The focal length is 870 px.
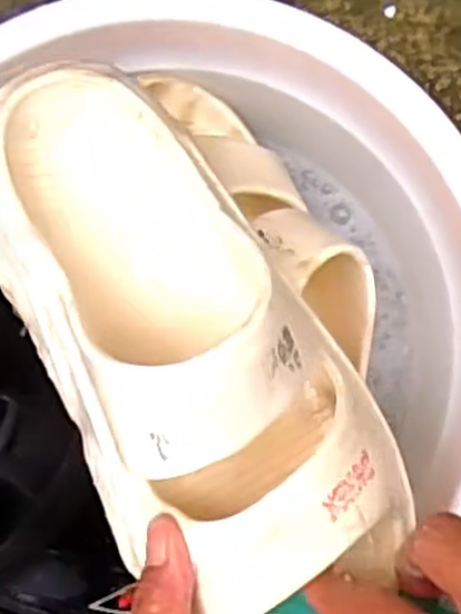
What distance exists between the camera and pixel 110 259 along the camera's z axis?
36.6cm

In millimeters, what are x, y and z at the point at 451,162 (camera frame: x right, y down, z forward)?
(108, -70, 431)

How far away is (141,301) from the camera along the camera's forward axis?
36.5cm

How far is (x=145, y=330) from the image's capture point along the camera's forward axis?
363 mm

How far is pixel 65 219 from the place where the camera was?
14.32 inches

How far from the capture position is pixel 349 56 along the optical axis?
441 millimetres

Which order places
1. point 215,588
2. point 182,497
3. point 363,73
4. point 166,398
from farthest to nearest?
point 363,73, point 182,497, point 215,588, point 166,398

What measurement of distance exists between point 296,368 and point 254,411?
0.026m

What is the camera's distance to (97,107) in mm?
367

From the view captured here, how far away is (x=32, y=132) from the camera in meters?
0.362

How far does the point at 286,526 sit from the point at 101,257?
13.5 centimetres

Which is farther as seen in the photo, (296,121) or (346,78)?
(296,121)

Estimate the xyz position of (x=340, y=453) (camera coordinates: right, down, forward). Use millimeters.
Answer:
(41, 55, 324)

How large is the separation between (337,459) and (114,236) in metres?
0.131

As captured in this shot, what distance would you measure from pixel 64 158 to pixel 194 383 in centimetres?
12.7

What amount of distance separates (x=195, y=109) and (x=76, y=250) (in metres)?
0.156

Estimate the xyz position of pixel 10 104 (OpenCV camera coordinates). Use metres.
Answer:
(-0.087, -0.080, 0.356)

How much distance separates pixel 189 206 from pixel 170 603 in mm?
161

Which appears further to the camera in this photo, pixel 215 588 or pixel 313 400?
pixel 313 400

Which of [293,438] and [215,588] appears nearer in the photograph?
[215,588]

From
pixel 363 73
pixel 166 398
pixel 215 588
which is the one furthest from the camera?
pixel 363 73

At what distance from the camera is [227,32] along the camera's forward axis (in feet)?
1.491

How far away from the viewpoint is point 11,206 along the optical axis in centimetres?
34.7
